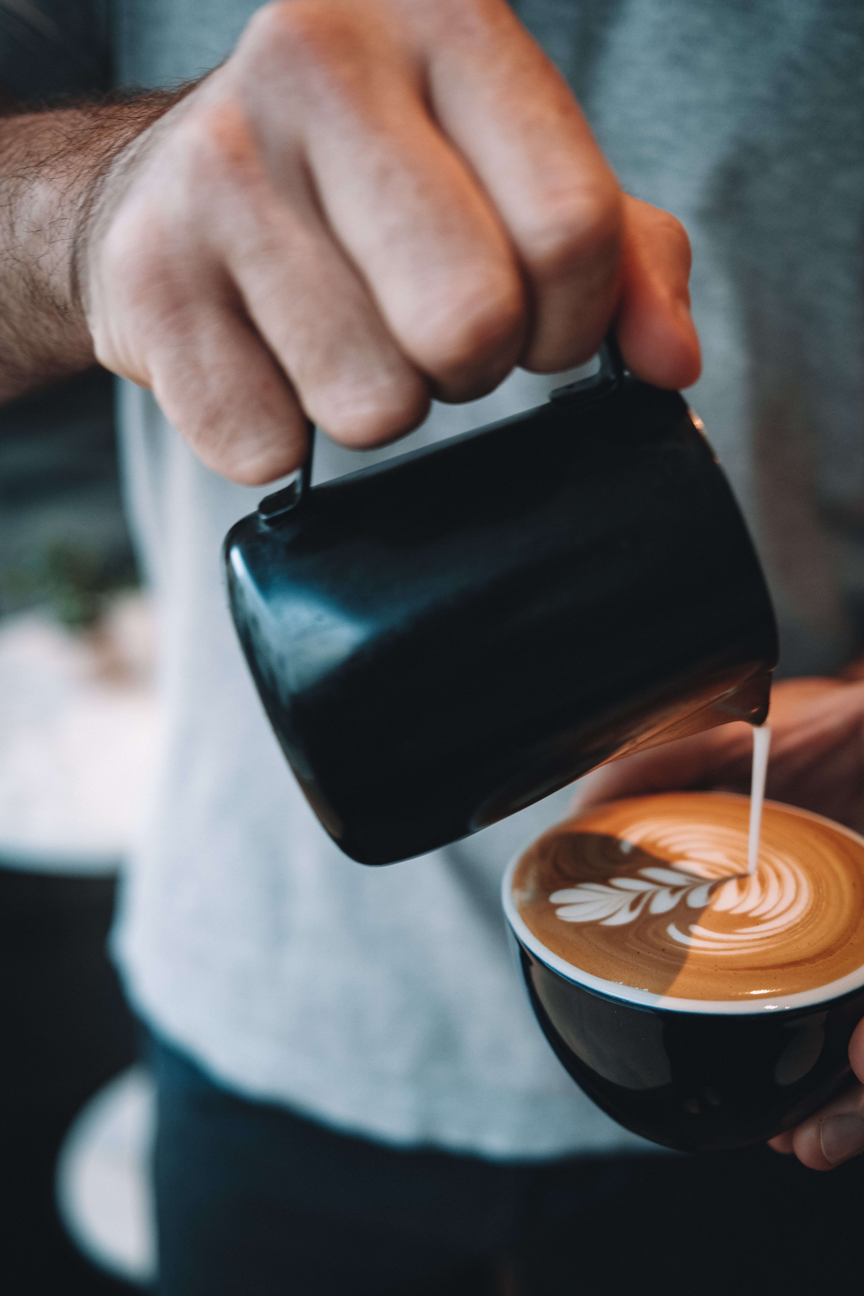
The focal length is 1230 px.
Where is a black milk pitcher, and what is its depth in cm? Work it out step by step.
Pixel: (500, 614)
Opposite edges: (267, 708), (741, 517)
Size in pixels = sqrt((741 - 267)^2 + (708 - 517)^2) = 511 px
Actual size: about 9.8 cm
Depth = focal length * actual size / size in pixels = 1230 * 9.8 / 511 = 23.6 cm
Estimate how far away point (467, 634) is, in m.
0.231
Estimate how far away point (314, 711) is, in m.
0.230
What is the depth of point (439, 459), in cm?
24.2
